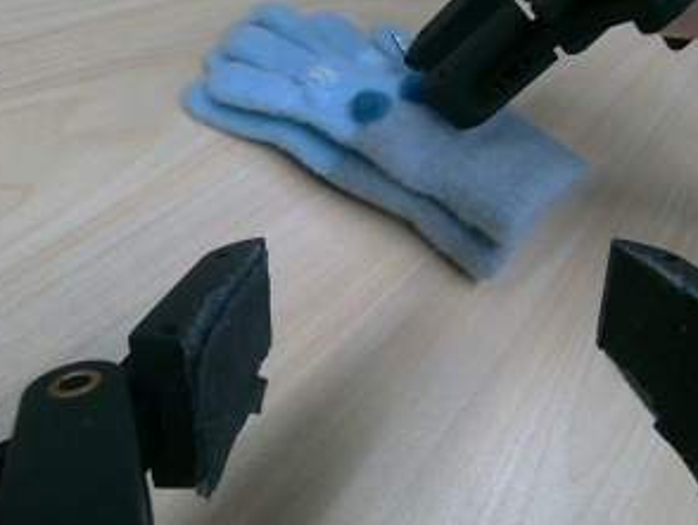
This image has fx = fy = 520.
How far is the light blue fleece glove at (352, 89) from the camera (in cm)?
19.5
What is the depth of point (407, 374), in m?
0.153
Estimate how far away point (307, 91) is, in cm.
17.8
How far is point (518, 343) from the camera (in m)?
0.174
